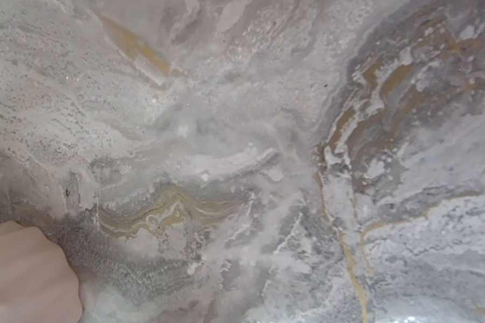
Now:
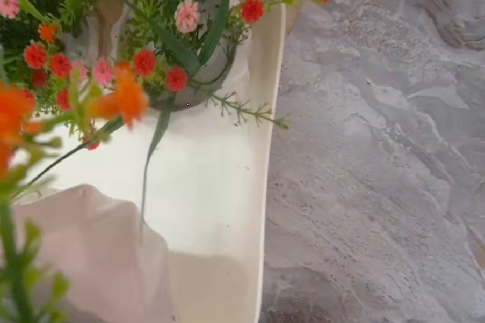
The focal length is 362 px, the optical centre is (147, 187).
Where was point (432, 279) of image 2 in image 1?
[93, 101]
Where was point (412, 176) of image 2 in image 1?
out of view
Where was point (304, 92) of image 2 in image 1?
out of view
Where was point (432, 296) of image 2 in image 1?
[101, 123]
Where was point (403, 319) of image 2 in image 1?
[87, 165]
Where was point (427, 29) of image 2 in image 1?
out of view
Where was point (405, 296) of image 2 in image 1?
[78, 136]
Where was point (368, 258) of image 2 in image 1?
[30, 111]
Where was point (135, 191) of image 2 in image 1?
out of view
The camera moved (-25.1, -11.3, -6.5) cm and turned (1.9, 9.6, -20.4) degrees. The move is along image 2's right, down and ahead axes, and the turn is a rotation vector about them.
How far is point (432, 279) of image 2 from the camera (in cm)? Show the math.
Same point in image 1: (93, 101)
Lens distortion: small, but non-square pixels can throw off triangulation
Estimated depth ≈ 26.0 cm
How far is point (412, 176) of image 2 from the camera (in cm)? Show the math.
Same point in image 1: out of view, so can't triangulate
Estimated depth ≈ 26.1 cm
